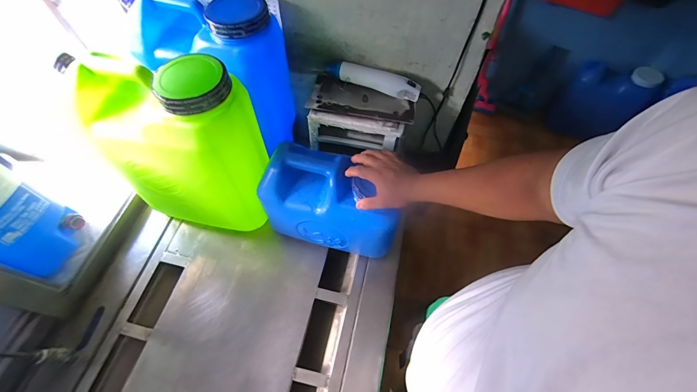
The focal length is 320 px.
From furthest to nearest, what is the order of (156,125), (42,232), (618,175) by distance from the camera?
(42,232) → (156,125) → (618,175)

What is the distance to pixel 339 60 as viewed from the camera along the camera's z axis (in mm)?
767

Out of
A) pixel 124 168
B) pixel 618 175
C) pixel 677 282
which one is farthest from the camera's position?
pixel 124 168

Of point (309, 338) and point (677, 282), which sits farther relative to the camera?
point (309, 338)

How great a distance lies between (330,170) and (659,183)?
52.2 cm

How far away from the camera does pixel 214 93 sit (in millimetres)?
532

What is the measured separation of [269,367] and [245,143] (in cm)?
48.1

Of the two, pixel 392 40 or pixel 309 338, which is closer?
pixel 392 40

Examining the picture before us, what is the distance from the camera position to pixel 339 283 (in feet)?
2.891

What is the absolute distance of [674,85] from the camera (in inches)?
70.48

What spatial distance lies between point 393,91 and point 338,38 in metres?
0.170

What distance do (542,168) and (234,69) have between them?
1.937 ft

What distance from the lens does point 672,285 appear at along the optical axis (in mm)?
170

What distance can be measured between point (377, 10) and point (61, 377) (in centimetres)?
101.8

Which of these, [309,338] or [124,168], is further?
[309,338]

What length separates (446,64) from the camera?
0.726m

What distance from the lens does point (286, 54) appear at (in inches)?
30.52

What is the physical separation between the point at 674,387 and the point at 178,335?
827mm

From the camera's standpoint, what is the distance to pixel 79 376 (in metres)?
0.719

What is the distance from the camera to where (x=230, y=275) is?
2.663 ft

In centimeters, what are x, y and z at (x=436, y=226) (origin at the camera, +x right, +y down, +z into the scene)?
(41.5, 14.2, 152.2)

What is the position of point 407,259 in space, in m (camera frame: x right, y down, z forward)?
(0.281, 0.304, 1.536)

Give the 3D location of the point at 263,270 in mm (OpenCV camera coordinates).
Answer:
(-216, 189, 819)
